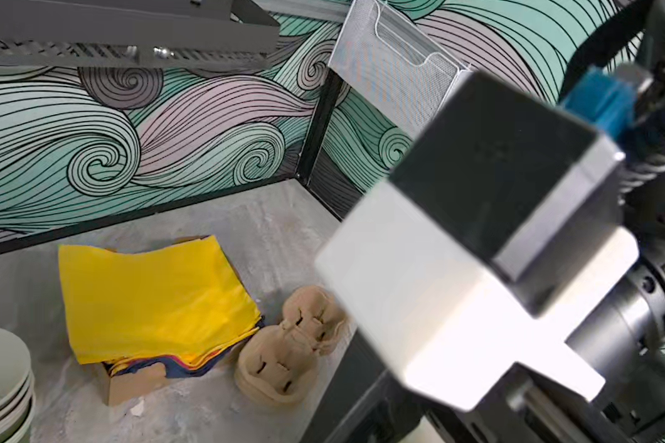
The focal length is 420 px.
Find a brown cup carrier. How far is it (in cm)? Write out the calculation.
Location: (283, 351)
Opposite edges: (265, 327), (317, 368)
Size in the image = √((317 - 265)² + (368 - 327)²) = 66 px
True size ≈ 9.8 cm
Distance = focal length · true size / size in the image = 420 · 9.8 / 66 = 62.4 cm
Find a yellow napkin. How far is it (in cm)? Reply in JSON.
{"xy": [166, 301], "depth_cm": 62.0}
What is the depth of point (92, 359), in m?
0.491
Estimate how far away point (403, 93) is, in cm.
82.3
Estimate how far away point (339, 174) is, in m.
1.079
